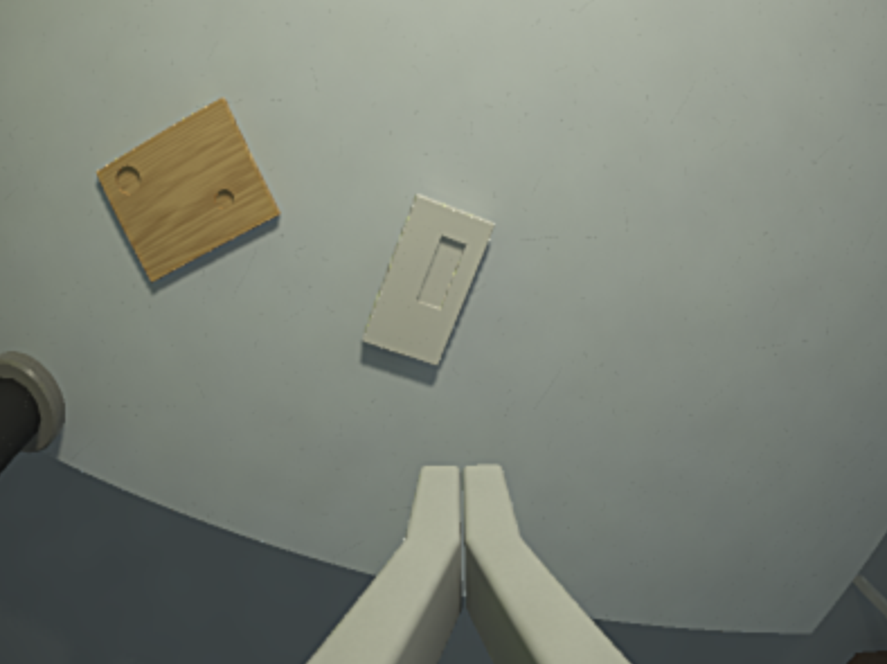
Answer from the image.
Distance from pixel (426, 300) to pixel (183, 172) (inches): 8 in
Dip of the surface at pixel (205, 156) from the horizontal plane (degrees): 0 degrees
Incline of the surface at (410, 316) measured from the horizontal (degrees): 1 degree
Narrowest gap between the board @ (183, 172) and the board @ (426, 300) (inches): 3 in
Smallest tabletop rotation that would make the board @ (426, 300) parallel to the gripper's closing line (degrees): 67 degrees
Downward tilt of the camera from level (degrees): 69 degrees
